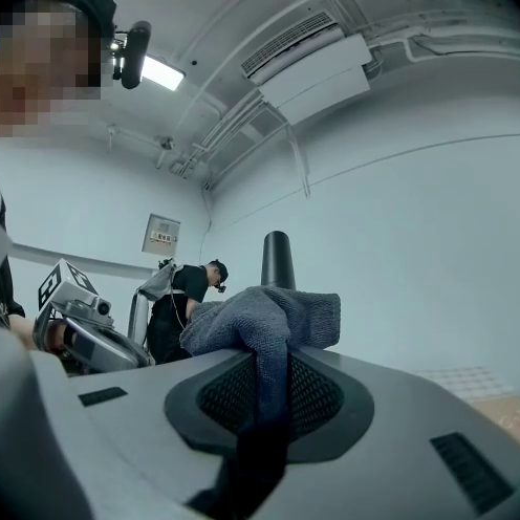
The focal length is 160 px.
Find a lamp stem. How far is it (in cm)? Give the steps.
Position in the image: (278, 261)
Opposite edges: (262, 260), (291, 260)
Span in the image = 291 - 262 = 29 px
Real span ≈ 3.6 cm
Distance = focal length × real span / span in the image = 160 × 3.6 / 29 = 19.9 cm
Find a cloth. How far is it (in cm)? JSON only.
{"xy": [262, 320], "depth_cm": 9.2}
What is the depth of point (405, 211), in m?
0.792
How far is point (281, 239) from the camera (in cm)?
21.5
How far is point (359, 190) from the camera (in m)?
1.016
